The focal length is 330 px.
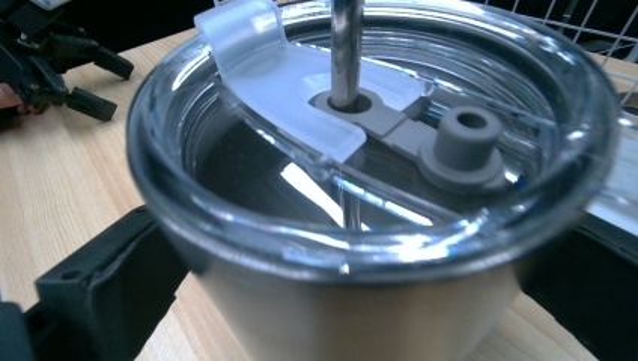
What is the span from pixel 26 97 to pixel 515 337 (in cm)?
43.2

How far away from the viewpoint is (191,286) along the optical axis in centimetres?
21.8

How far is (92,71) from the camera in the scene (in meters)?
0.448

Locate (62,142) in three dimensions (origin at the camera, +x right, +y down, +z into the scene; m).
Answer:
(-0.268, -0.040, 0.339)

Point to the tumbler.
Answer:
(361, 226)

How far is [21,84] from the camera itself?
0.991ft

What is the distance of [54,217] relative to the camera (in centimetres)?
26.9

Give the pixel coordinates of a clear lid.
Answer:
(376,151)

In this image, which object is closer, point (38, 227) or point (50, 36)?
point (38, 227)

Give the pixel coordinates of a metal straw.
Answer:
(346, 45)

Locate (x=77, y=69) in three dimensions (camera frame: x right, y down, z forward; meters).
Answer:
(-0.338, -0.155, 0.455)

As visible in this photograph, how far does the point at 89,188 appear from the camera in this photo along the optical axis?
28.9 centimetres

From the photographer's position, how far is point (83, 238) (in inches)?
9.86

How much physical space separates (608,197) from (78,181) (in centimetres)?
42.5

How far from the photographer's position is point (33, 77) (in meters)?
0.306

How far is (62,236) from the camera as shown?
0.253m

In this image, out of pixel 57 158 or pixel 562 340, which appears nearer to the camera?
pixel 562 340

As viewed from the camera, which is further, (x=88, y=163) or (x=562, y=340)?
(x=88, y=163)

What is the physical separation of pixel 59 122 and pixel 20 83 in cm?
7.2

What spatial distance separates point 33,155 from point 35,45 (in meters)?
0.108
